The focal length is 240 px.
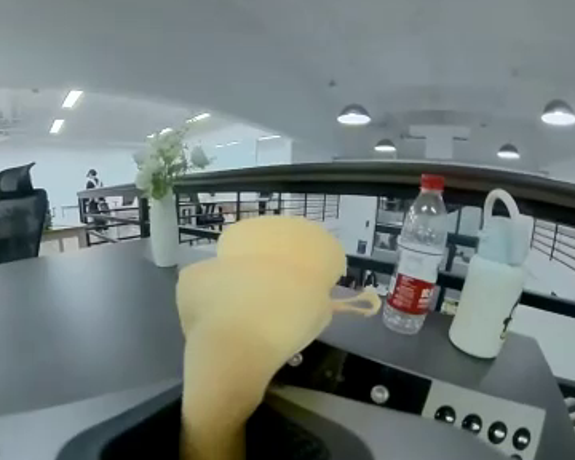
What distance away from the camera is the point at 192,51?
268.6 centimetres

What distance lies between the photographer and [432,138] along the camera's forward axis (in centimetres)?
518.3

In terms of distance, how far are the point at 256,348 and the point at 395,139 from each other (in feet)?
21.85

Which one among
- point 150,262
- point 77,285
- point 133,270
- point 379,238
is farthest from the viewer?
point 379,238

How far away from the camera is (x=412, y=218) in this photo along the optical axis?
13.30 inches

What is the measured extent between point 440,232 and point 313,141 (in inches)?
227.00

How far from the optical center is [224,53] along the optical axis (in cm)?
302.5

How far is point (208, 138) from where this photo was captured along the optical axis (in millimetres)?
5858

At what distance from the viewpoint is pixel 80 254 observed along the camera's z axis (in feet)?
1.92

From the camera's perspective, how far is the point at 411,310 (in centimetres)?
33.1

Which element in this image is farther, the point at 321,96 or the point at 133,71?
the point at 321,96

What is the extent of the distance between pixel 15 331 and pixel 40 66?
3038mm

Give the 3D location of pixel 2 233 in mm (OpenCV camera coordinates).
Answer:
(-1432, -34, 704)

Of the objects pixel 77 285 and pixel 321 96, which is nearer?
pixel 77 285

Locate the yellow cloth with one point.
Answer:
(249, 288)

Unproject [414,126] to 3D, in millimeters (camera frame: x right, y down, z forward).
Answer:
(2915, -2310, 5330)

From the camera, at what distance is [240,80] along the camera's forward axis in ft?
11.30

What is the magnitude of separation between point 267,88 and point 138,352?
4.48 meters
